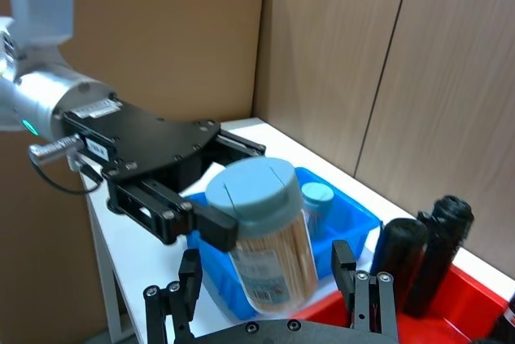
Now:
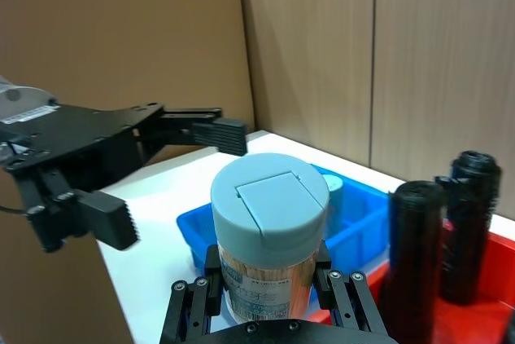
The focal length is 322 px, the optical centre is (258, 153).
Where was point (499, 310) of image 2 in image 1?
[442, 325]
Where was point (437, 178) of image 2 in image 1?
[420, 214]
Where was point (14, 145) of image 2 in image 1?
[87, 139]
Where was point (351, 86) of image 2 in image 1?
[353, 100]
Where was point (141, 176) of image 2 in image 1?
hidden
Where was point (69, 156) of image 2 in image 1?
[152, 174]
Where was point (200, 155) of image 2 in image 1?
hidden
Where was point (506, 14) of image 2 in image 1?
[506, 75]
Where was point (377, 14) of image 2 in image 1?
[393, 41]
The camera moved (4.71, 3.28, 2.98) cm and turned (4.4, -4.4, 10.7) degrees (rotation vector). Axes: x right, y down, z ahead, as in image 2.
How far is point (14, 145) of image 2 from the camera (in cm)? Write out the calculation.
In image 1: (87, 139)
Lens distortion: small
Without the rotation = (87, 139) rotated by (-4.4, 4.4, -10.7) degrees = (120, 192)
Disparity in x = 120 - 14 = 106 px
Pixels from centre = 120 - 258 = -138 px
Depth = (focal length * move right - pixels from centre * move ahead) / disparity = (322 * 4.71 - (-138) * 2.98) / 106 = (1516.62 - (-411.24)) / 106 = 1927.86 / 106 = 18.2 cm
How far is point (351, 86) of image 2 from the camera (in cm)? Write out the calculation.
In image 1: (353, 100)
Lens distortion: small
Without the rotation = (353, 100) rotated by (-4.4, 4.4, -10.7) degrees = (370, 105)
Disparity in x = 370 - 351 = 19 px
Pixels from centre = 370 - 258 = 112 px
Depth = (focal length * move right - pixels from centre * move ahead) / disparity = (322 * 4.71 - 112 * 2.98) / 19 = (1516.62 - 333.76) / 19 = 1182.86 / 19 = 62.3 cm
